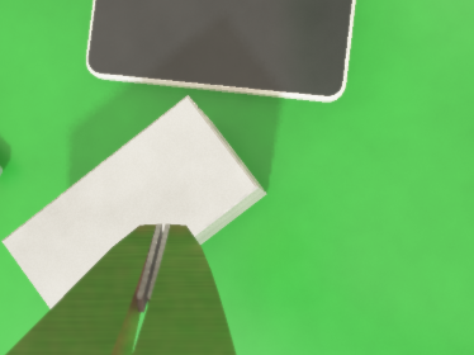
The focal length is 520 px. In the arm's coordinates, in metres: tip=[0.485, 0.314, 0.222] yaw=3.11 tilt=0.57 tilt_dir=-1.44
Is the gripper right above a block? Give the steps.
Block: pixel (134, 193)
Going straight down, the gripper lands at: (241, 222)
Gap right in the image ≈ -0.043 m
Gap up in the image ≈ 0.015 m
Image right, in the arm's axes = (cos(yaw), sin(yaw)) = (cos(3.11), sin(3.11)) = (-1.000, 0.032)
Image up, in the arm's axes = (-sin(yaw), cos(yaw)) = (-0.032, -1.000)
Move = gap right * image right + gap up * image up = -0.043 * (-1.000, 0.032) + 0.015 * (-0.032, -1.000) = (0.043, -0.016) m
Goal = tip + move = (0.485, 0.314) + (0.043, -0.016) = (0.528, 0.298) m
Length of the move = sqrt(0.043^2 + (-0.016)^2) = 0.046 m
Lined up (within 0.02 m)? 0.046 >= 0.02, so no
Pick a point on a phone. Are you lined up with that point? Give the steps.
Phone: pixel (224, 31)
Going straight down, the gripper lands at: (241, 222)
Gap right in the image ≈ -0.011 m
Gap up in the image ≈ 0.115 m
Image right, in the arm's axes = (cos(yaw), sin(yaw)) = (cos(3.11), sin(3.11)) = (-1.000, 0.032)
Image up, in the arm's axes = (-sin(yaw), cos(yaw)) = (-0.032, -1.000)
Move = gap right * image right + gap up * image up = -0.011 * (-1.000, 0.032) + 0.115 * (-0.032, -1.000) = (0.007, -0.115) m
Goal = tip + move = (0.485, 0.314) + (0.007, -0.115) = (0.492, 0.199) m
Length of the move = sqrt(0.007^2 + (-0.115)^2) = 0.115 m
Lined up (within 0.02 m)? 0.115 >= 0.02, so no
